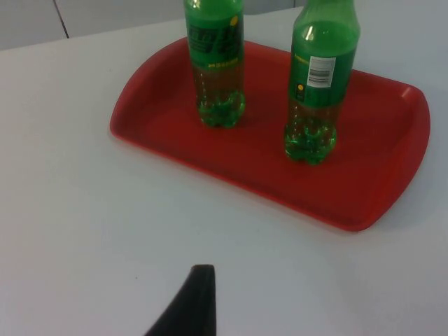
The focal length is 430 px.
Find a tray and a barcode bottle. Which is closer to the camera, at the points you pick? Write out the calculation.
Tray: at (378, 155), depth: about 51.8 cm
Barcode bottle: at (318, 84), depth: about 41.6 cm
Depths: 41.6 < 51.8
Closer to the camera: barcode bottle
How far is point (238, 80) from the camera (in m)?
0.51
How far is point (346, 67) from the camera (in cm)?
40.6
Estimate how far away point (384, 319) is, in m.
0.39
